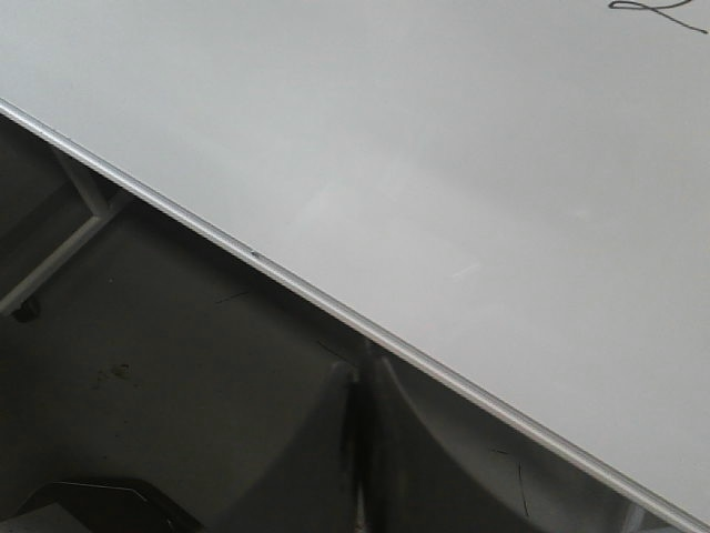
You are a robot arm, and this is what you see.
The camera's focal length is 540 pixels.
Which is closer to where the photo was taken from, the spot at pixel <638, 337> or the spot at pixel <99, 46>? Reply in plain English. The spot at pixel <638, 337> is closest.
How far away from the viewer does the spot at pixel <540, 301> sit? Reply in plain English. Around 41.6 centimeters.
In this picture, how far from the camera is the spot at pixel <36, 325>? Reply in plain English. Depth: 122.0 centimeters.
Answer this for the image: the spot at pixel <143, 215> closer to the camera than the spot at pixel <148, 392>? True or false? False.
